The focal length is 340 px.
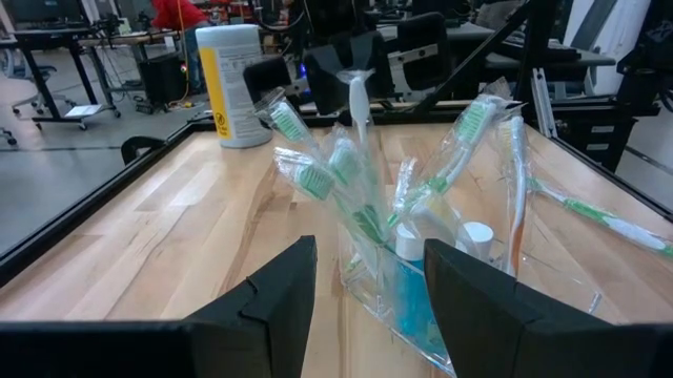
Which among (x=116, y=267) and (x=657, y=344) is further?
(x=116, y=267)

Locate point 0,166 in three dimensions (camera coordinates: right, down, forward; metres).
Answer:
(-2.408, -0.189, 2.399)

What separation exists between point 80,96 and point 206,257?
436.3cm

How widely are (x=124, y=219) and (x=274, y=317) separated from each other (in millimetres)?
382

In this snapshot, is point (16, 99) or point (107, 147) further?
point (16, 99)

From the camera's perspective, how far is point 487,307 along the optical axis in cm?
6.9

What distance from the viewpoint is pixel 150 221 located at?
0.37 meters

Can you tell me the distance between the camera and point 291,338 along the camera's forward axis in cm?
7.5

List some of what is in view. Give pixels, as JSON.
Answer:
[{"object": "organizer", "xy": [421, 284]}]

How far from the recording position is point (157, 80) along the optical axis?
127.75 inches

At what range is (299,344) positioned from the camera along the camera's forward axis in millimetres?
85

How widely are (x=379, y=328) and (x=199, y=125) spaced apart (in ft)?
1.85

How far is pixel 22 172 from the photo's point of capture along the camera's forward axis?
7.551 feet

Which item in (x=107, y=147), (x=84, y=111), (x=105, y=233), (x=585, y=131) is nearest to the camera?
(x=105, y=233)

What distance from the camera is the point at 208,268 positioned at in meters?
0.30

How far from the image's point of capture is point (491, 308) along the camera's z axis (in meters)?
0.07

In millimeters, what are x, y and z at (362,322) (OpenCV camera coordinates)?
(16, 94, 245)

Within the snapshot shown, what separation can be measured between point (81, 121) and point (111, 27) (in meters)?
0.92
